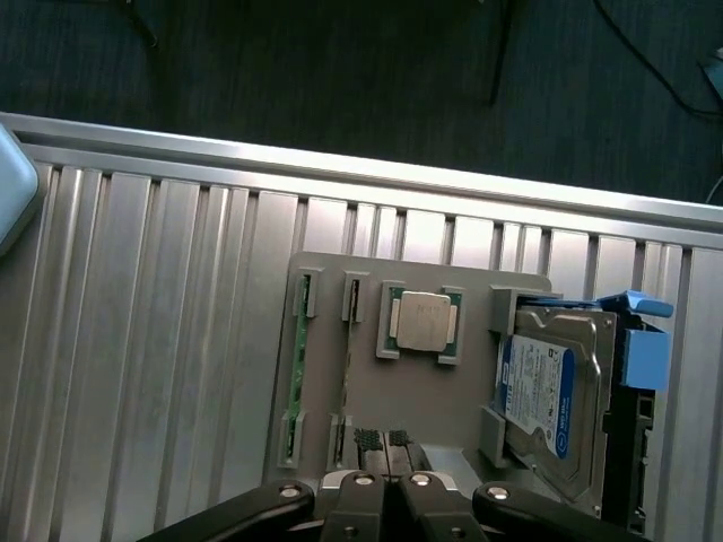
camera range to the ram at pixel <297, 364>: 32.5 centimetres.
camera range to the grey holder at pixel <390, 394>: 34.5 centimetres.
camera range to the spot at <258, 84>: 120.8 centimetres.
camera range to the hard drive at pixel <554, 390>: 25.0 centimetres.
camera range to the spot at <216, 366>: 34.9 centimetres.
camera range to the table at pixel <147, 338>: 34.9 centimetres.
